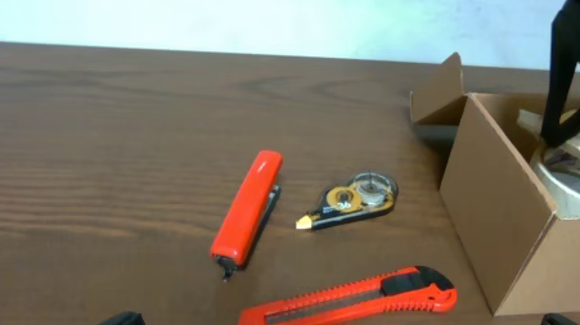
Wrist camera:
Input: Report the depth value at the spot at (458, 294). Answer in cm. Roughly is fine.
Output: 28 centimeters
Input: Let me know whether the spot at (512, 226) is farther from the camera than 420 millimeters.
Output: No
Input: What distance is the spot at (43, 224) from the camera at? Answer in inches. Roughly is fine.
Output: 13 inches
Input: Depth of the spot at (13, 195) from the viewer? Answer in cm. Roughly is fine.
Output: 35 centimeters
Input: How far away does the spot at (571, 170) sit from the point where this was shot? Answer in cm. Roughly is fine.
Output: 27 centimeters
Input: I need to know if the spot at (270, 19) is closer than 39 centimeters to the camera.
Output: No
